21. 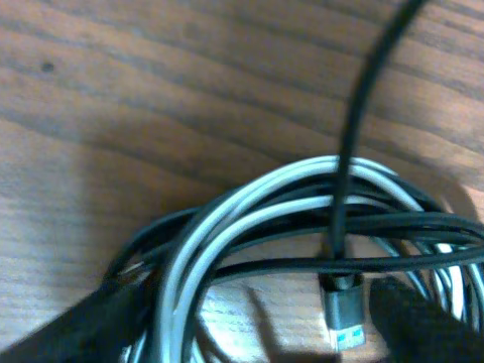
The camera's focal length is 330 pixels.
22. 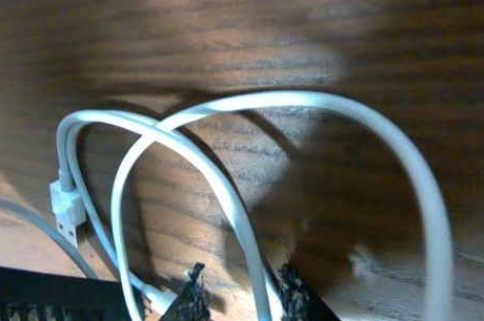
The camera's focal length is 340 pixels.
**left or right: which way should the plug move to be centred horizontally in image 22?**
Right.

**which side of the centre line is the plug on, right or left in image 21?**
Right.

